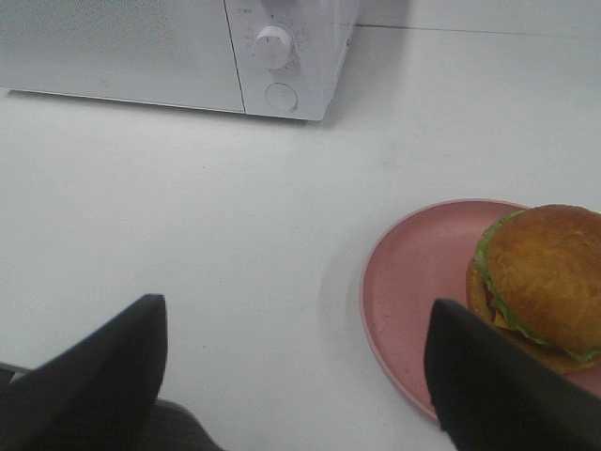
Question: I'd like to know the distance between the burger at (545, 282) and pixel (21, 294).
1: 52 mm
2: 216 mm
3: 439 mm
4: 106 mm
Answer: 3

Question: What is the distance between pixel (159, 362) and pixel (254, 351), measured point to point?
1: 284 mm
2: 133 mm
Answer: 1

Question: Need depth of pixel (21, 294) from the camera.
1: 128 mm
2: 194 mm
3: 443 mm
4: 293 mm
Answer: 3

